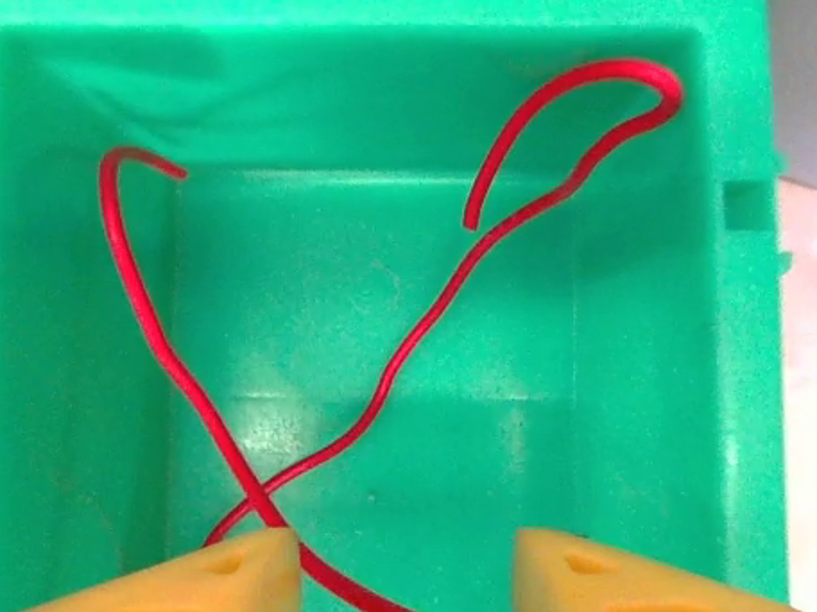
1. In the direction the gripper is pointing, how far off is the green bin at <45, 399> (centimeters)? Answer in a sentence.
For the fingertips to be even with the green bin at <45, 399>, the arm must advance 2.7 centimeters.
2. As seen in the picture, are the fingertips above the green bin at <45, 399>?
No.
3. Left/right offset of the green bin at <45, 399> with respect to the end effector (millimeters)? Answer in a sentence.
Relative to the jaws, the side-to-side position of the green bin at <45, 399> is 59 millimeters left.
